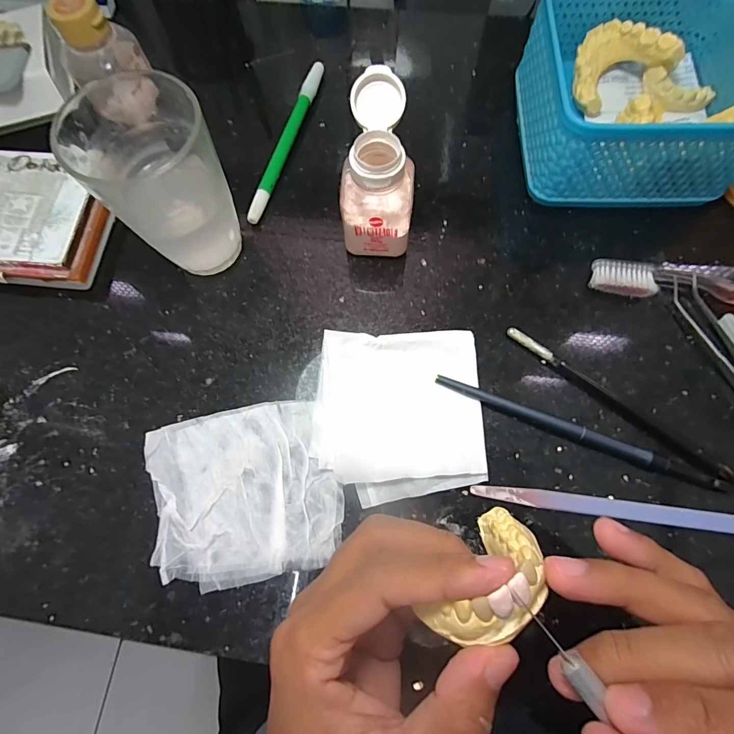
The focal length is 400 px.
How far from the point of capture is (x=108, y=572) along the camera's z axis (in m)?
0.21

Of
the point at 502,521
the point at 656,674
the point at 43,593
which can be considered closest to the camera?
the point at 656,674

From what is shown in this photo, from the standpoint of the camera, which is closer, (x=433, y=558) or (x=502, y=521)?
(x=433, y=558)

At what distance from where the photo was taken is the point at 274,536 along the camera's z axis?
0.21 meters

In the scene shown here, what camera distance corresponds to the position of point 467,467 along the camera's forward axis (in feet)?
0.70

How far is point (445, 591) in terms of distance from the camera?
13.0 centimetres

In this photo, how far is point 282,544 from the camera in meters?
0.21

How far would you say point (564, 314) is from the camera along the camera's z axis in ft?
0.81

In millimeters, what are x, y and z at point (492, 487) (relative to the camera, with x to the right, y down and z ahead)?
(68, 65, 214)

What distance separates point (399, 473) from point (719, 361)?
199mm

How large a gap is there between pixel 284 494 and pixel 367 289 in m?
0.13

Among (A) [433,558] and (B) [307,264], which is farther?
(B) [307,264]

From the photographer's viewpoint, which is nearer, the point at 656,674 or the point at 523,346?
the point at 656,674

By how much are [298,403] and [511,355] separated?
13.1cm

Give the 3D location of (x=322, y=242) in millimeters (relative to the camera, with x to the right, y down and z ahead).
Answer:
(-30, -84, 268)

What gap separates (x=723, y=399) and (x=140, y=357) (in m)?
0.35

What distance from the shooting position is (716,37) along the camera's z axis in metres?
0.27

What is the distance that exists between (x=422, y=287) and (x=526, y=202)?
0.321 feet

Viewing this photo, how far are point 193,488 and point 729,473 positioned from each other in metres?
0.29

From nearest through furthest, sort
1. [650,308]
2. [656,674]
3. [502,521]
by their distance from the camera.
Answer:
[656,674]
[502,521]
[650,308]

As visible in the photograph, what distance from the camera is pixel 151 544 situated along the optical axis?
0.698 feet

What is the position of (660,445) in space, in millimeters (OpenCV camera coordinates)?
(163, 44, 221)

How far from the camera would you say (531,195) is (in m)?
0.27
